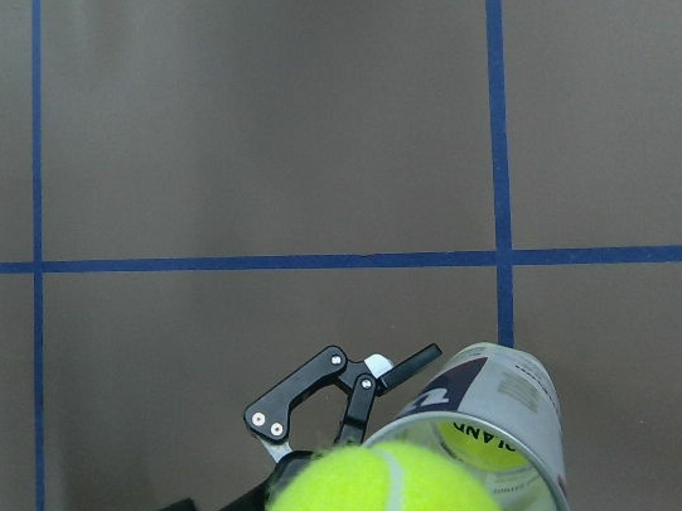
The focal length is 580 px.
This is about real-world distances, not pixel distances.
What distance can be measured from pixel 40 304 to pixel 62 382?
0.072m

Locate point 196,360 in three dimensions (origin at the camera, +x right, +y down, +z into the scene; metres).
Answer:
(-0.115, 0.083, 0.461)

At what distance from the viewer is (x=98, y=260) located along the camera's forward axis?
1.619 feet

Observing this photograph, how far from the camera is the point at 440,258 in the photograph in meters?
0.399

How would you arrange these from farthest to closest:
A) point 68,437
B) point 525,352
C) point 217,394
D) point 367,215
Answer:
point 68,437 > point 217,394 > point 367,215 > point 525,352

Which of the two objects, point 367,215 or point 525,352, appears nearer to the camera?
point 525,352

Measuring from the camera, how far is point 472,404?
0.223 meters

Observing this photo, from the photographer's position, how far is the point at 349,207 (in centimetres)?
42.1

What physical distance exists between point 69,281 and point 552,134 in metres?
0.406

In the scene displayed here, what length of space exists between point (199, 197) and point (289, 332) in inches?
5.12

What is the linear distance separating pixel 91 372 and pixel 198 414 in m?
0.110

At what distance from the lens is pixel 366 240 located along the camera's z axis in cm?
41.6

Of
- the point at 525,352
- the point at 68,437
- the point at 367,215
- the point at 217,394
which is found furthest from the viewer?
the point at 68,437

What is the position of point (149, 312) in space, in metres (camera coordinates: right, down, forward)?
(-0.158, 0.047, 0.476)

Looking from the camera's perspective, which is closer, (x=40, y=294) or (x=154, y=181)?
(x=154, y=181)

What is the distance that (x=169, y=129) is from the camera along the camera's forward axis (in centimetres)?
47.1

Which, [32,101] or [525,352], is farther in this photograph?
[32,101]

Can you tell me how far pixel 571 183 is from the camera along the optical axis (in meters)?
0.372

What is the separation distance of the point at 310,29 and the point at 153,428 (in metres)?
0.338

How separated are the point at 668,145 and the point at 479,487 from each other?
28.7 centimetres

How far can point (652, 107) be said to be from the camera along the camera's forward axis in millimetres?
357

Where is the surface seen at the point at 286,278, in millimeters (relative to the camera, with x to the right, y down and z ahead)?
(-41, 17, 436)

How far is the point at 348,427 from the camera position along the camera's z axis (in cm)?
29.3
